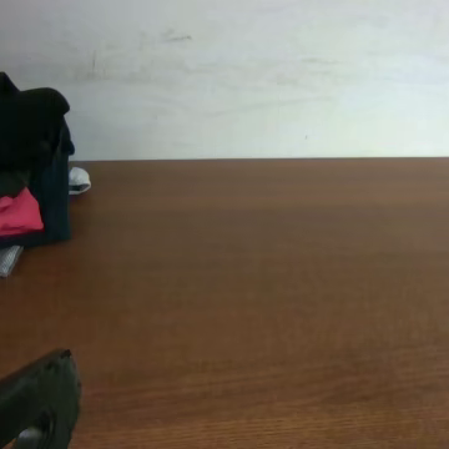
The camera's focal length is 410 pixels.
How far off are the gripper fingertips from the red garment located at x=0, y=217? Tell me briefly.
approx 37.6 cm
